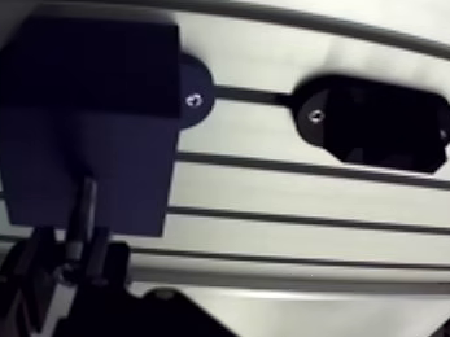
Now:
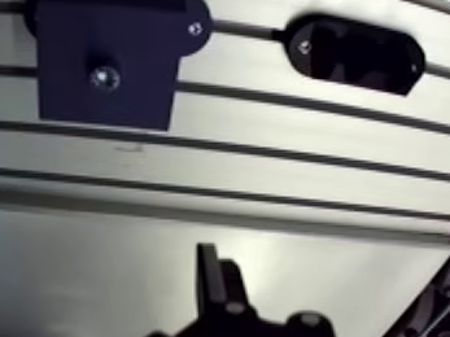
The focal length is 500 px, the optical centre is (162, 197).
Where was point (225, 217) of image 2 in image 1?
[221, 277]
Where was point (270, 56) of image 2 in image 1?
[276, 122]
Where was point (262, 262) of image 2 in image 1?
[262, 318]
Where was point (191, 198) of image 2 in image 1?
[185, 261]
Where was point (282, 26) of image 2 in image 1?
[290, 90]
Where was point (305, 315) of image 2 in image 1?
moved
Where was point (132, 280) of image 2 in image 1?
hidden
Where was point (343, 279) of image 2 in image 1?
[349, 328]
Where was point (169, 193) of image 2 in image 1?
[160, 256]
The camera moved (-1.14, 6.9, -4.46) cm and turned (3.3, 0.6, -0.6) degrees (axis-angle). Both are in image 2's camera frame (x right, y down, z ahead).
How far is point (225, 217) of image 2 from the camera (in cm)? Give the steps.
Same point in image 1: (221, 277)
Lens distortion: small
Corrected for the turn = (221, 277) rotated by (-3.3, -0.6, 0.6) degrees = (215, 307)
Disparity in y = 307 - 217 = 90 px
Pixels from centre = 307 - 197 = 110 px
Depth = (focal length × move down - pixels from centre × move ahead) / disparity = (500 × 6.9 - 110 × (-4.46)) / 90 = (3450 - (-490.6)) / 90 = 3940.6 / 90 = 43.8 cm
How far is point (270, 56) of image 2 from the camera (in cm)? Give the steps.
Same point in image 1: (276, 122)
Lens distortion: too large to triangulate
Depth ≈ 31.9 cm
